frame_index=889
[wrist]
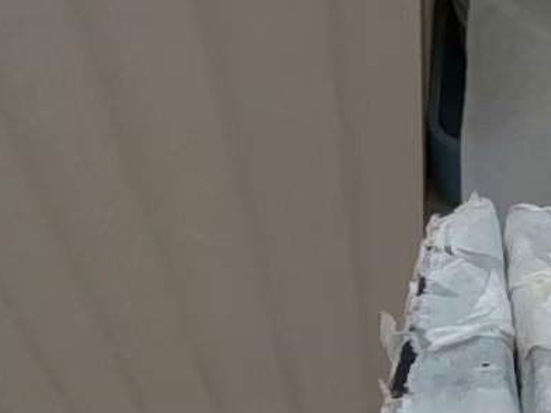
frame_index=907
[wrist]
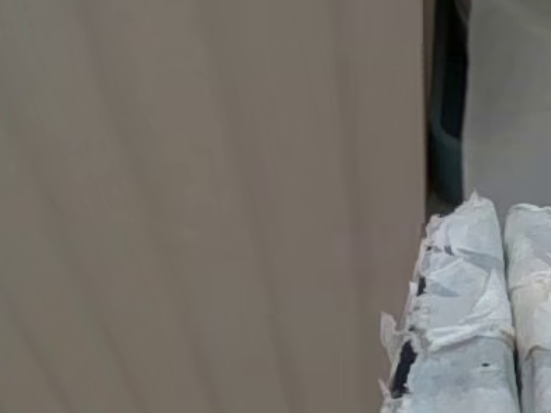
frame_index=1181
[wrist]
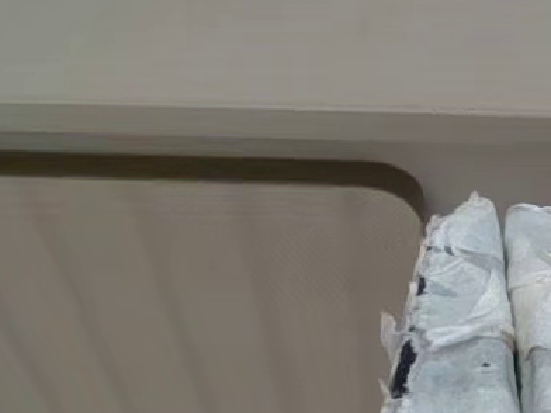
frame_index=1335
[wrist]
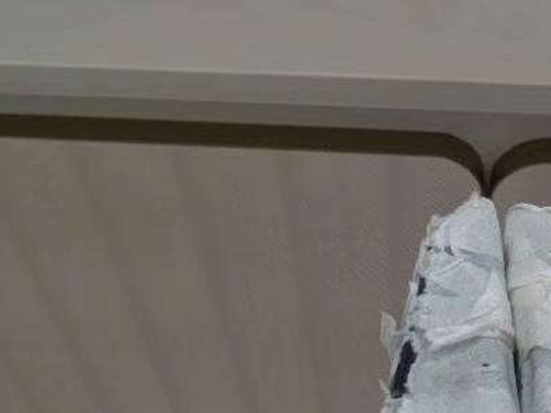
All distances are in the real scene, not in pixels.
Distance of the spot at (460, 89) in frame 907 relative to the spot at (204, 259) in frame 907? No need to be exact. I'd say 136 millimeters.
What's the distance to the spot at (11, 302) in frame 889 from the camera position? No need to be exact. 454 millimeters, roughly.
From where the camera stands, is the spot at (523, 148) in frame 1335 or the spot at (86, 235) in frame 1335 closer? The spot at (523, 148) in frame 1335 is closest.
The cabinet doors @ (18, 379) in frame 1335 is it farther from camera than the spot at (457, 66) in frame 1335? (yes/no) yes
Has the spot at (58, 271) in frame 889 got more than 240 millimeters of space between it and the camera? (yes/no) yes
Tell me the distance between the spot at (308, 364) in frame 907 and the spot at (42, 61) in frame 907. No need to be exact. Close to 200 millimeters.
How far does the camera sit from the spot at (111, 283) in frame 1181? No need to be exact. Around 413 millimeters.
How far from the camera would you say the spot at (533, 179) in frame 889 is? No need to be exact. 383 millimeters, roughly.
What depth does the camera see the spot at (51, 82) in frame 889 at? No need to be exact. Approximately 350 millimeters.
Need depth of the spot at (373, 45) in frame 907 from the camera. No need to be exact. The camera is 314 millimeters from the spot at (373, 45) in frame 907.
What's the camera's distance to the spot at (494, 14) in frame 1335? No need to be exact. About 368 millimeters.
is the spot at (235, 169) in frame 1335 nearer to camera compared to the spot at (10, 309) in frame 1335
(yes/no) yes
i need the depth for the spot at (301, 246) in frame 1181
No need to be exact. About 376 millimeters from the camera.
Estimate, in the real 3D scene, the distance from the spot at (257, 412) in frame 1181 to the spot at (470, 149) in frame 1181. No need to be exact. About 205 millimeters.
